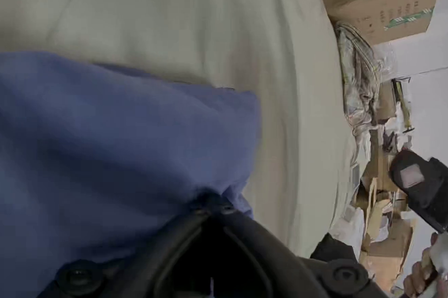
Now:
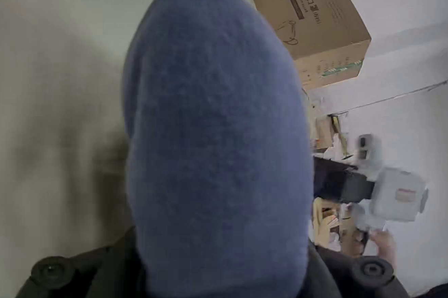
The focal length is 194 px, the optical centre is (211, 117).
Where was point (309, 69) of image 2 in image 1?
[371, 17]
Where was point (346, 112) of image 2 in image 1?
[408, 77]
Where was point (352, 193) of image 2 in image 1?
moved
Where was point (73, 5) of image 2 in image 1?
out of view
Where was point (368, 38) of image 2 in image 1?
out of view
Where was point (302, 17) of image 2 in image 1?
out of view
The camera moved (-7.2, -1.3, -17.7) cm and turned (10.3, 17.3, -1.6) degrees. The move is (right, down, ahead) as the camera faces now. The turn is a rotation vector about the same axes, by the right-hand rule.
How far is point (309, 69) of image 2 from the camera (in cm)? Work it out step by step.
Match in image 1: (371, 17)
Lens distortion: too large to triangulate
Estimated depth: about 90.6 cm
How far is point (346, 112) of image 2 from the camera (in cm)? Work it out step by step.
Match in image 1: (408, 77)
Lens distortion: too large to triangulate
Estimated depth: about 280.1 cm
